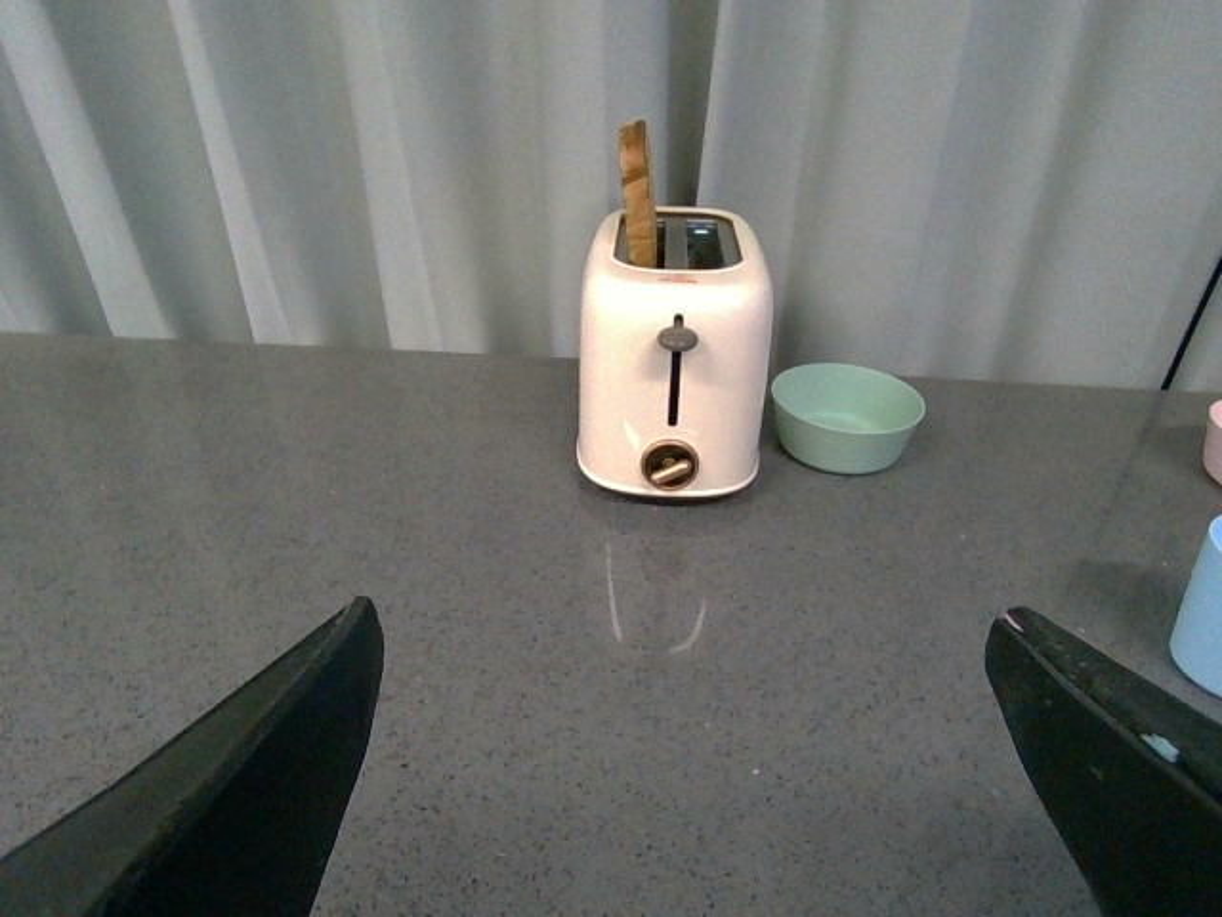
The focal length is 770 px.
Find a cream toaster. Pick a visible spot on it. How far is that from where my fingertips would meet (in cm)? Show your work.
Where the fingertips would meet: at (677, 630), depth ~ 10.2 cm
Cream toaster: at (676, 335), depth ~ 45.7 cm
Forward = object depth - fingertip depth = 45.7 - 10.2 = 35.5 cm
Right of the fingertips ~ 3.1 cm
Down from the fingertips ~ -10.2 cm
Straight-line distance = sqrt(forward**2 + right**2 + down**2) = sqrt(35.5**2 + 3.1**2 + (-10.2)**2) = 37.1 cm
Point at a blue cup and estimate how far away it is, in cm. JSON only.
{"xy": [1198, 625], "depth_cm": 40.8}
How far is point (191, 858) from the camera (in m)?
0.063
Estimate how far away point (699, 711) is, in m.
0.396
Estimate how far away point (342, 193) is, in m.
0.733
